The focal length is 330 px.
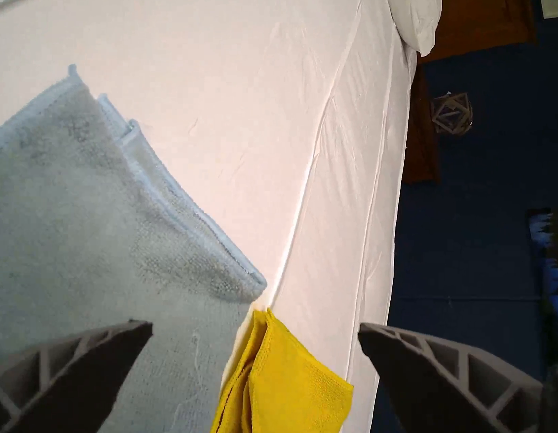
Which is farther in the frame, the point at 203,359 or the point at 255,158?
the point at 255,158

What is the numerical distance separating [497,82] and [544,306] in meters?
1.19

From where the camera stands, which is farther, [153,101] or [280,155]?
[280,155]

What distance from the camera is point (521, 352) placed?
1.07 meters

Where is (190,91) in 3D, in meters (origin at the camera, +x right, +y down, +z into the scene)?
(-0.058, -0.084, 0.218)

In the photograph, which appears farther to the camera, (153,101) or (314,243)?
(314,243)

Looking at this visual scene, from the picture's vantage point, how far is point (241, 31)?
0.29 m

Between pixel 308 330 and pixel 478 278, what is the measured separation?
1.34 m

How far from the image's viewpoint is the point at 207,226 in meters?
0.17

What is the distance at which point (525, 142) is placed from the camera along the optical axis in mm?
1690

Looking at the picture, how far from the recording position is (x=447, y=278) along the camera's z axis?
1.44 m

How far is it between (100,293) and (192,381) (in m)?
0.07

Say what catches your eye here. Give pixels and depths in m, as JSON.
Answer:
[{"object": "blue towel", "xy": [50, 260], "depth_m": 0.107}]

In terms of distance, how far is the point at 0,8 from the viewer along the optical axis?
105 mm

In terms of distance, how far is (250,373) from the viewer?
200 millimetres

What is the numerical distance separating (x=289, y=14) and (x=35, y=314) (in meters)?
0.42

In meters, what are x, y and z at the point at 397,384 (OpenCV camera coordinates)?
(0.034, 0.047, 0.089)

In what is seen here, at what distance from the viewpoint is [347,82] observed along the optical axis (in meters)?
0.56
